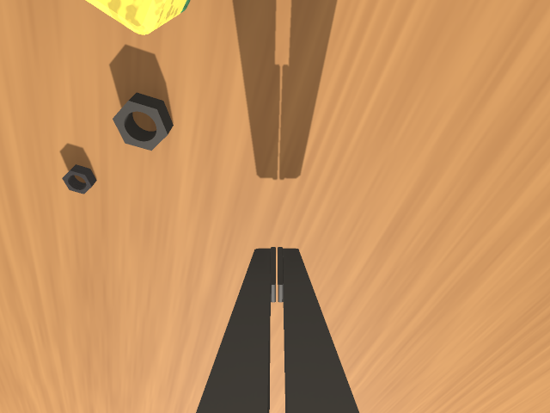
- How far are the nut @ column 77, row 184 and the point at column 51, row 138 from each other?
- A straight line from the nut @ column 77, row 184 to the point at column 51, row 138 would be 2.0 centimetres long.
- Measure the straight-line distance from the point at column 315, row 247 to the point at column 0, row 316.
- The segment joining the point at column 315, row 247 and the point at column 0, row 316 has a length of 18.2 centimetres.
- Depth-wise, how much farther is the point at column 402, row 342 than the point at column 203, row 156?
- The offset in depth of the point at column 402, row 342 relative to the point at column 203, row 156 is 7.4 centimetres.
